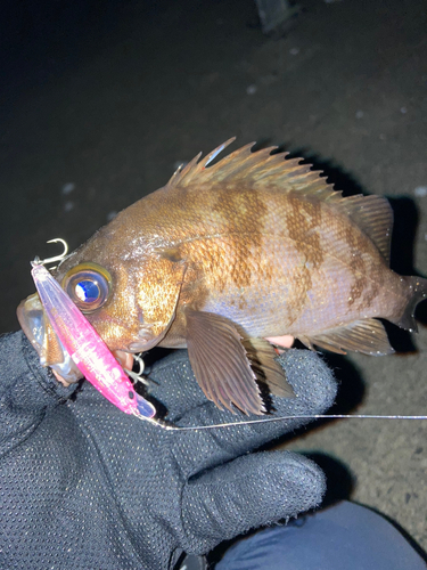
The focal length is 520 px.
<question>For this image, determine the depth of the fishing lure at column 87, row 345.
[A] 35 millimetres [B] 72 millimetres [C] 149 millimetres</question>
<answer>[C] 149 millimetres</answer>
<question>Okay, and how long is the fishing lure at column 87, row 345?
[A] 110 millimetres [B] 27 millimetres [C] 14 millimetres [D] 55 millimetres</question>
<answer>[D] 55 millimetres</answer>
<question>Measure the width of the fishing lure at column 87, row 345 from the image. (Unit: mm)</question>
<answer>10 millimetres</answer>
